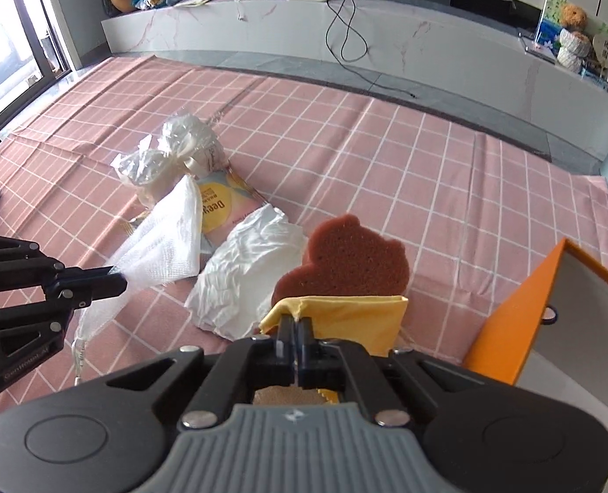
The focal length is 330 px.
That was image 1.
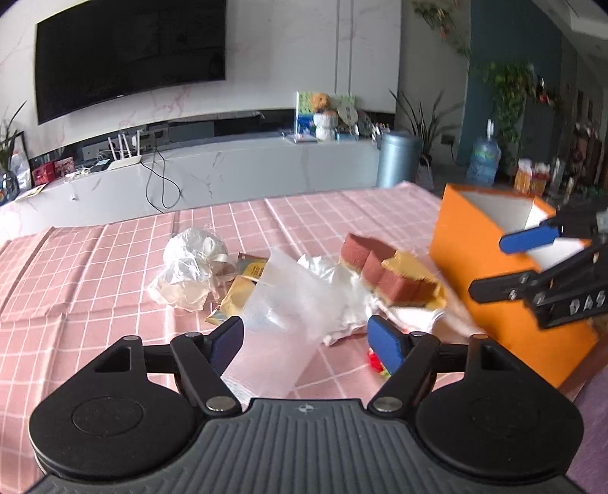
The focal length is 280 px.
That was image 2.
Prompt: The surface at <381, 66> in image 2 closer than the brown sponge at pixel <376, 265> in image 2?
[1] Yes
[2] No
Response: 2

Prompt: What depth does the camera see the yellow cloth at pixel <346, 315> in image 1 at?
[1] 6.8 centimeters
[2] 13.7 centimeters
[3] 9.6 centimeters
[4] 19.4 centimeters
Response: 2

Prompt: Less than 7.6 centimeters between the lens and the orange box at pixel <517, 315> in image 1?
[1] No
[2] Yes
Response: 1

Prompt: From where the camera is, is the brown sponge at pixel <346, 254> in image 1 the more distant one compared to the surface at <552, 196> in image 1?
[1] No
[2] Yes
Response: 1

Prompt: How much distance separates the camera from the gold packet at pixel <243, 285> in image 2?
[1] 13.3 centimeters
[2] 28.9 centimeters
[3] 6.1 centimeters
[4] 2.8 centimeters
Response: 2

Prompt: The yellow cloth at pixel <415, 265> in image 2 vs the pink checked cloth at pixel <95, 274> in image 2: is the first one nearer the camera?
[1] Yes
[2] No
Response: 1

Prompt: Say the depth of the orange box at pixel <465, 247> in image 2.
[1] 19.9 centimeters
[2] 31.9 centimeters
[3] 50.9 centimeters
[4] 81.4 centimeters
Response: 2

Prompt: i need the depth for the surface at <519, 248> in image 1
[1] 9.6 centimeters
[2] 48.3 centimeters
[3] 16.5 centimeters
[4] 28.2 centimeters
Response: 4

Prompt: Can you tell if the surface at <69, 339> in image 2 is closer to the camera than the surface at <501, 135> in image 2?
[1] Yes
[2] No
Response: 1

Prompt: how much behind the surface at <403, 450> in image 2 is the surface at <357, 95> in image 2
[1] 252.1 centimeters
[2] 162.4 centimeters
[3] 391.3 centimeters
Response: 2

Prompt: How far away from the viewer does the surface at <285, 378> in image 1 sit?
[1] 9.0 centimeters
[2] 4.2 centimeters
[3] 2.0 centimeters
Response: 1

